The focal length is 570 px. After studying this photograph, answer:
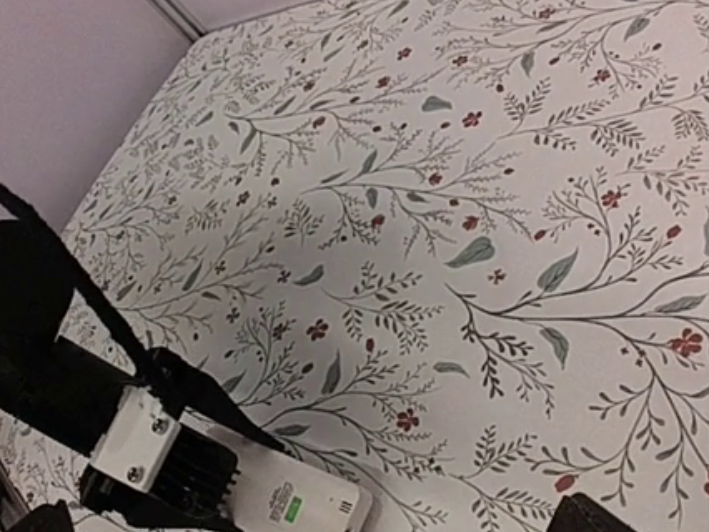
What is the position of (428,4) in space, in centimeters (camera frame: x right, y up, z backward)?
(8.2, 27.5, -55.5)

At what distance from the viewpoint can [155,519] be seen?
27.7 cm

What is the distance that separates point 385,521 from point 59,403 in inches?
7.43

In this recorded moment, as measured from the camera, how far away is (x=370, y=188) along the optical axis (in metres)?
0.449

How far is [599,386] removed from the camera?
0.273m

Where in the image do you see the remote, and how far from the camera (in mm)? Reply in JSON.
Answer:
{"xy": [302, 504], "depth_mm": 306}

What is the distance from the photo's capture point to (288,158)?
536 mm

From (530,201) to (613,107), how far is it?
0.095m

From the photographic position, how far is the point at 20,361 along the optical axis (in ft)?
0.741

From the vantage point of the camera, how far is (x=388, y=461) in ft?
1.039

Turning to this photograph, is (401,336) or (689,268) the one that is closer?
(689,268)

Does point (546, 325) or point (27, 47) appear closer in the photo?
point (546, 325)

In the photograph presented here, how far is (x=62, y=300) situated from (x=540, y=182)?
29.5 centimetres

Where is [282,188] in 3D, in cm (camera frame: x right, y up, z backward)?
(-6.6, 7.1, -51.5)

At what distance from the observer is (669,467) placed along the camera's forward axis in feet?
0.761

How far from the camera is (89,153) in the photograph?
0.827m

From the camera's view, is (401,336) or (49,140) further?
(49,140)

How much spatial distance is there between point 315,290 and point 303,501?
16.4cm
